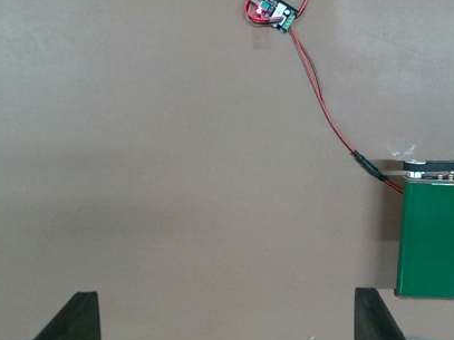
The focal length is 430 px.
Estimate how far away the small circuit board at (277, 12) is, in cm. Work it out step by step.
Actual size ≈ 5.2 cm
Opposite edges: (260, 2), (293, 23)
Apparent size = √((293 − 260)² + (23 − 2)²) = 39 px
Distance = focal length × actual size ÷ apparent size = 430 × 5.2 ÷ 39 = 57.3 cm
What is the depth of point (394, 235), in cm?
61.9
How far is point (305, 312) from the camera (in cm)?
62.8
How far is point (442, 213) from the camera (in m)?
0.545
